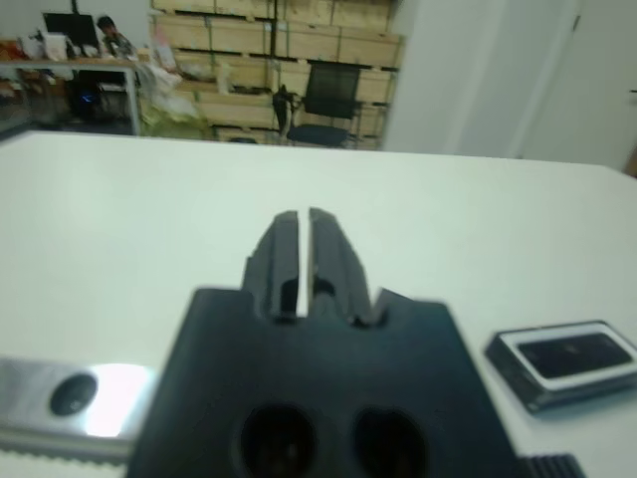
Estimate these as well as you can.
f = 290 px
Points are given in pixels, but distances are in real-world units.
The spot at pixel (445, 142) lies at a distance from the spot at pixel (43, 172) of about 112 in.
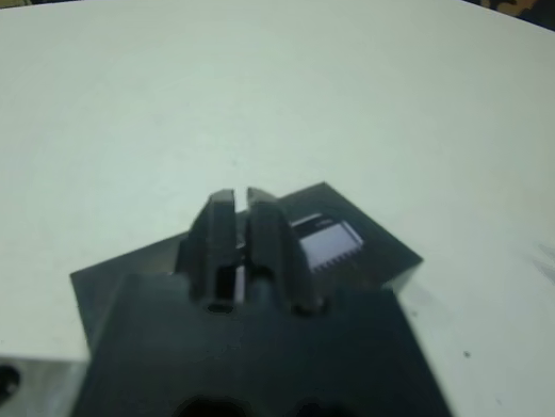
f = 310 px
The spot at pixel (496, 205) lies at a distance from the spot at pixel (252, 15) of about 17 in.
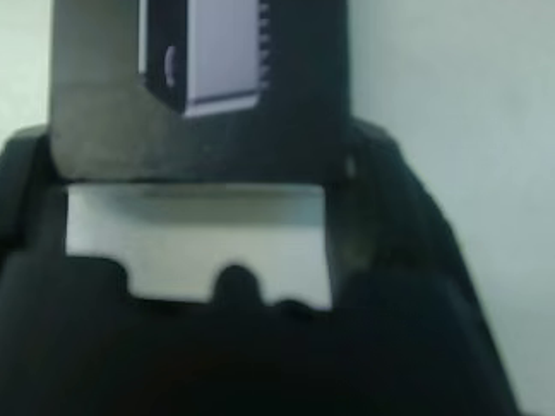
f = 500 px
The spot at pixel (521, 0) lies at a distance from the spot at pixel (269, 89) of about 3 in.
